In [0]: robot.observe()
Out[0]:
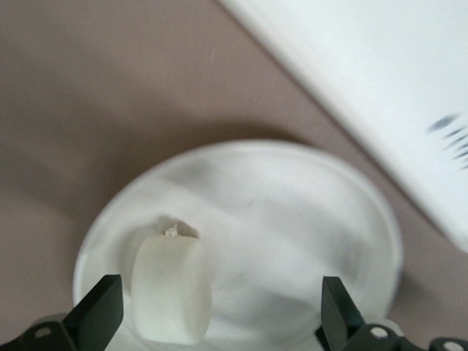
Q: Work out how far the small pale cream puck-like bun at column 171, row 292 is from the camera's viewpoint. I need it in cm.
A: Around 17.7 centimeters.
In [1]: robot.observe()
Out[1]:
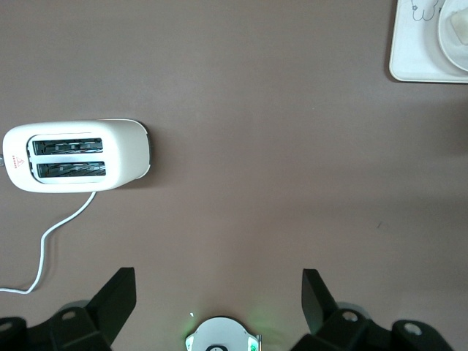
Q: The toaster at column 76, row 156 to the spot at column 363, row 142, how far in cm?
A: Around 59.2 centimeters.
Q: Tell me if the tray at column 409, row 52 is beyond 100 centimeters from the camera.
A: No.
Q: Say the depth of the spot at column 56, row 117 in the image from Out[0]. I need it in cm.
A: Around 17.9 centimeters.
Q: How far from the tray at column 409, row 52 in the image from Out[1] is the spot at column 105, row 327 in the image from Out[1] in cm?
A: Around 71.0 centimeters.
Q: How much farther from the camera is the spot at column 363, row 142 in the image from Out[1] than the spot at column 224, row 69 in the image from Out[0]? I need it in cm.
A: 45.5 centimeters.
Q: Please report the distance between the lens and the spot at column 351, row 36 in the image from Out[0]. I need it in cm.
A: Around 17.4 centimeters.
